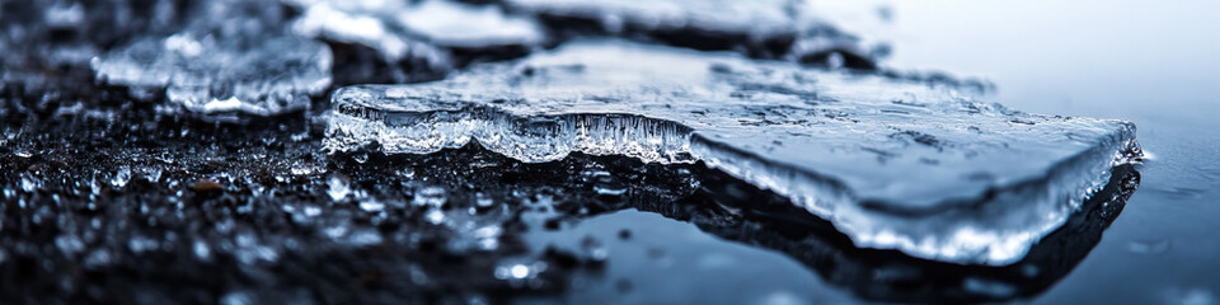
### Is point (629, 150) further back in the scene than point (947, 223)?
Yes.

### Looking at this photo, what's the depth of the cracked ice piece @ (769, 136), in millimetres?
321

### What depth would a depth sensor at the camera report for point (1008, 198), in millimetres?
263

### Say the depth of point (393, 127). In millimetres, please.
360

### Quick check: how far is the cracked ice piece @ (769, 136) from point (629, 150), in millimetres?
54

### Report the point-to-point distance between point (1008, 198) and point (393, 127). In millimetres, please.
216

